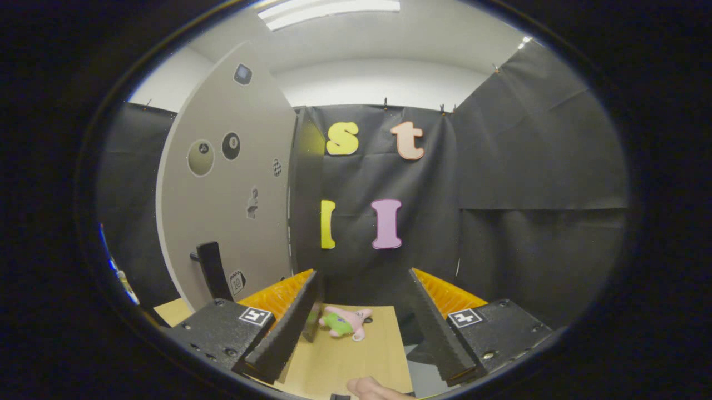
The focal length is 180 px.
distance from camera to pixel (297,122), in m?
0.408 m
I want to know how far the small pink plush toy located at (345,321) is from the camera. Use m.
0.538 m
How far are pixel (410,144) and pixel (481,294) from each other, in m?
0.918 m
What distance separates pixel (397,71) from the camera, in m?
1.123 m
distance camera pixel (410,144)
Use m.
0.872 m
